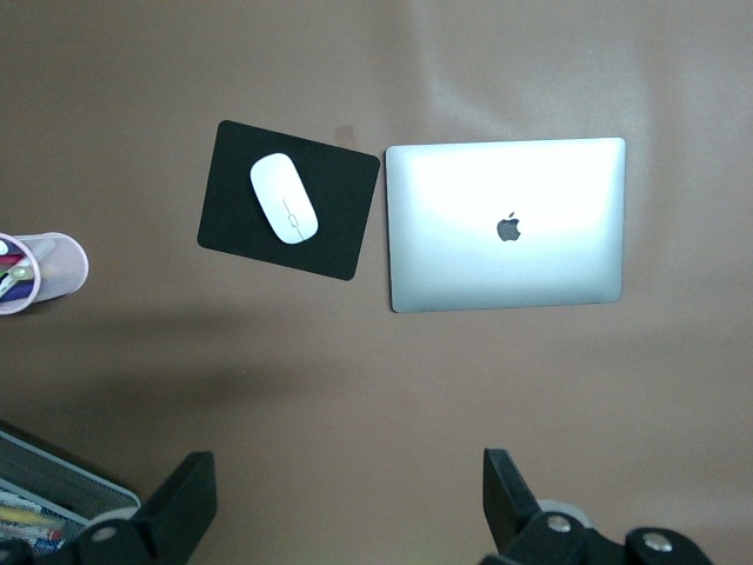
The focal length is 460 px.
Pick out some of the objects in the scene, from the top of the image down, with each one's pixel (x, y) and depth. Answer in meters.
black mouse pad: [339, 183], 0.576 m
white computer mouse: [280, 192], 0.557 m
silver laptop: [485, 225], 0.582 m
pen: [8, 259], 0.494 m
white pen cup: [51, 265], 0.533 m
black mesh basket: [47, 500], 0.515 m
pen: [26, 532], 0.584 m

